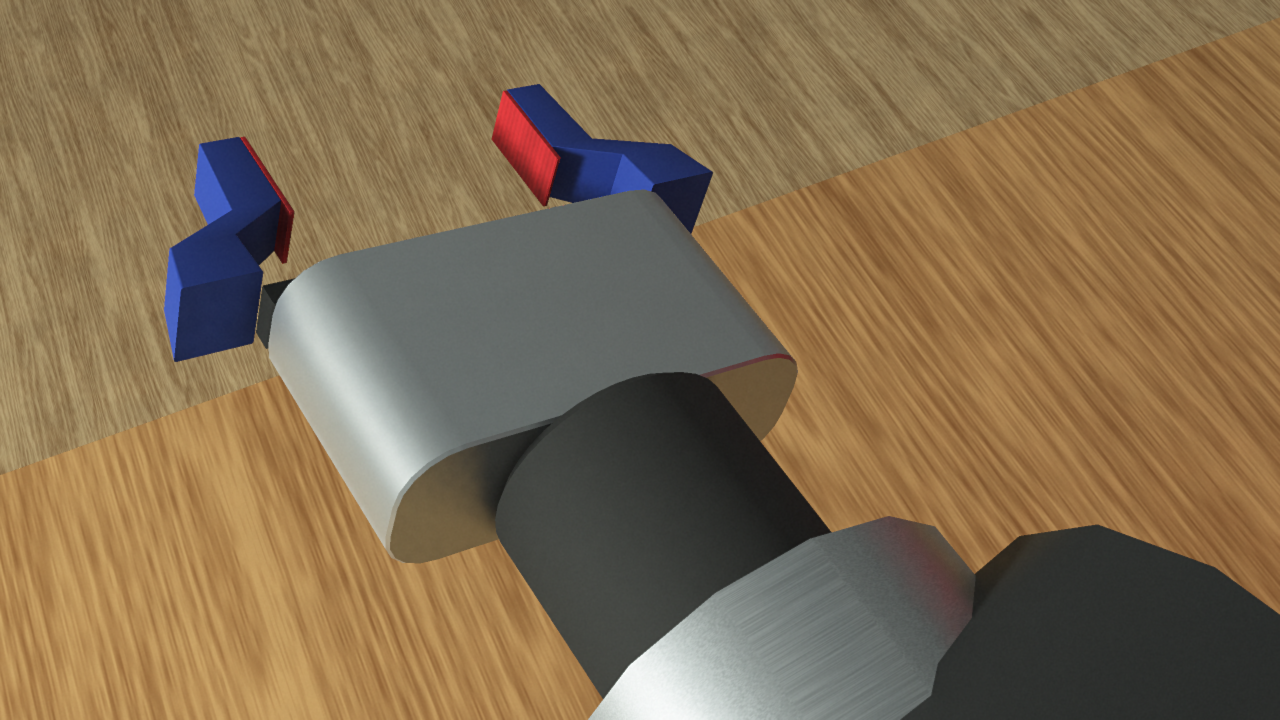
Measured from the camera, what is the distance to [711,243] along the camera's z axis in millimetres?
900

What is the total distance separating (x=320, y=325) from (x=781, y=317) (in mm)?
533

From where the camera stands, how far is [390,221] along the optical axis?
210.3cm

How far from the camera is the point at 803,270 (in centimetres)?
88.3

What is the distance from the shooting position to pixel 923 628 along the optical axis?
292 millimetres

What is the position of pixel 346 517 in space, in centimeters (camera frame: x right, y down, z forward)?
(-13.2, 7.1, 80.5)

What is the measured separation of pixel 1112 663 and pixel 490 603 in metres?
0.517

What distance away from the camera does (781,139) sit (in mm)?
2142

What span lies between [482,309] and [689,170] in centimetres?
8.1

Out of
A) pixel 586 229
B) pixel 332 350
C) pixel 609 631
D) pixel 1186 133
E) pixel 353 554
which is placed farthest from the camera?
pixel 1186 133

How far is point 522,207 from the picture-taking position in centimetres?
210.1

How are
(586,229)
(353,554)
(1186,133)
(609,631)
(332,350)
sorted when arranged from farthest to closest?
(1186,133), (353,554), (586,229), (332,350), (609,631)

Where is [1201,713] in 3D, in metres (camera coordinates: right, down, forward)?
(0.084, 0.053, 0.266)

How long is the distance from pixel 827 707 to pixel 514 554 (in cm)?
8.4

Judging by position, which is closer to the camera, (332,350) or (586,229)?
(332,350)

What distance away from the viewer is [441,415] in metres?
0.331

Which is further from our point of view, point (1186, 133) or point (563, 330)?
point (1186, 133)

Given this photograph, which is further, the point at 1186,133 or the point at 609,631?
the point at 1186,133

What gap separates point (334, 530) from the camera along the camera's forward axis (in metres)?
0.801

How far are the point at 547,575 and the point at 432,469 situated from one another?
2.9 cm

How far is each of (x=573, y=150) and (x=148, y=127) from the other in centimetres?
195.1

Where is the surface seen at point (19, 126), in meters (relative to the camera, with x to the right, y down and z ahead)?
(-0.790, -0.297, 2.274)

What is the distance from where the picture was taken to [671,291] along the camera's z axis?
1.220ft
